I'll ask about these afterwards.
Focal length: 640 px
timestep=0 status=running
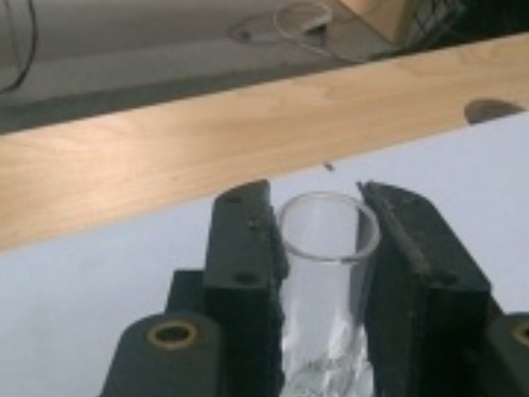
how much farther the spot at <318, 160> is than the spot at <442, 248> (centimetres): 26.0
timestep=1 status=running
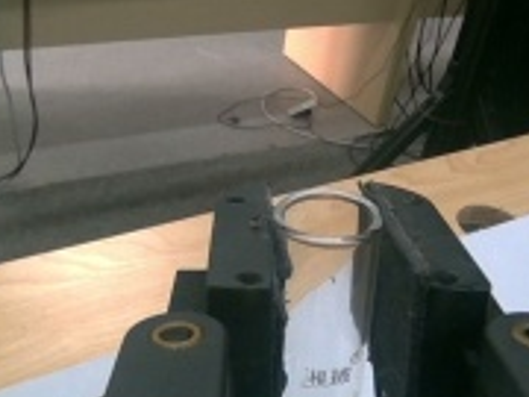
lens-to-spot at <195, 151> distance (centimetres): 173.9
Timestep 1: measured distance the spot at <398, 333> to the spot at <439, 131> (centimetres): 152.8
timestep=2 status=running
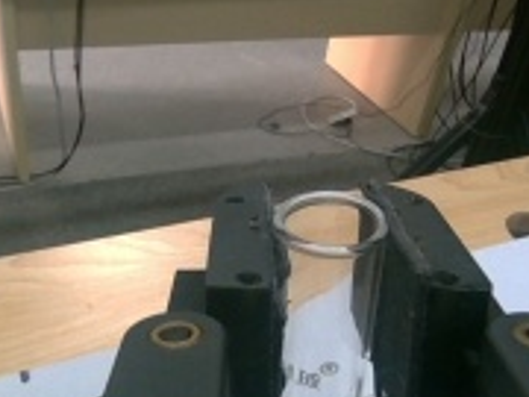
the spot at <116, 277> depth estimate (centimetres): 35.6
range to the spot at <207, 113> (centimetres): 194.5
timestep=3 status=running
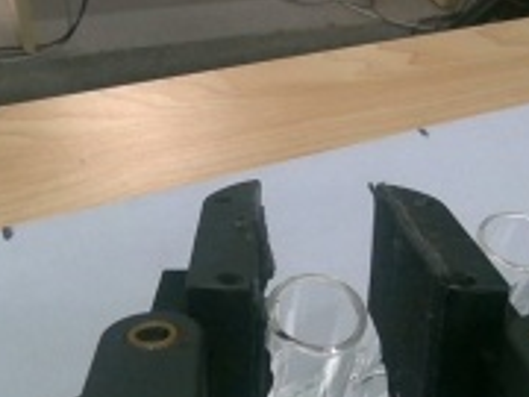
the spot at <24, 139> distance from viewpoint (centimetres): 31.5
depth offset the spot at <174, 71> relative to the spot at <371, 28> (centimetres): -24.0
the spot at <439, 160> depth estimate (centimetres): 30.9
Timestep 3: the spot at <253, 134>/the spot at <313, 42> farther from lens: spot at <313, 42>
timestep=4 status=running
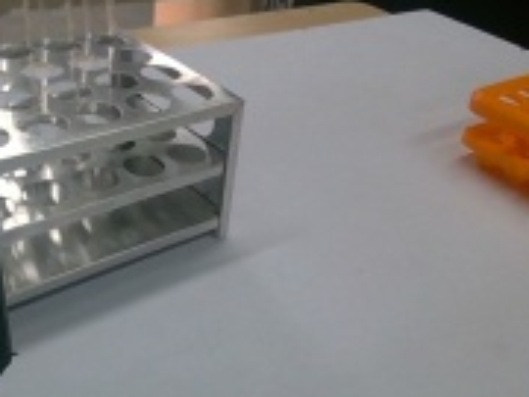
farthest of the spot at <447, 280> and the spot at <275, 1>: spot at <275, 1>
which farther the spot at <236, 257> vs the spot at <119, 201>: spot at <236, 257>
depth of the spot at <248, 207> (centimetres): 34.8
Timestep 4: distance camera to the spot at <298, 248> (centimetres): 32.3
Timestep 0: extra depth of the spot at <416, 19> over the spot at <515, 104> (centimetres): 140.7
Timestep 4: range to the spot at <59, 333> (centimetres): 25.1
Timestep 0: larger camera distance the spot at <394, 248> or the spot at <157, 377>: spot at <394, 248>
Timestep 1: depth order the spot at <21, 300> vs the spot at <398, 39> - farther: spot at <398, 39>
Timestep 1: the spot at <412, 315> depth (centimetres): 8.1
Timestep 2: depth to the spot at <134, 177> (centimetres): 161.2
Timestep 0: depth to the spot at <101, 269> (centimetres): 24.6
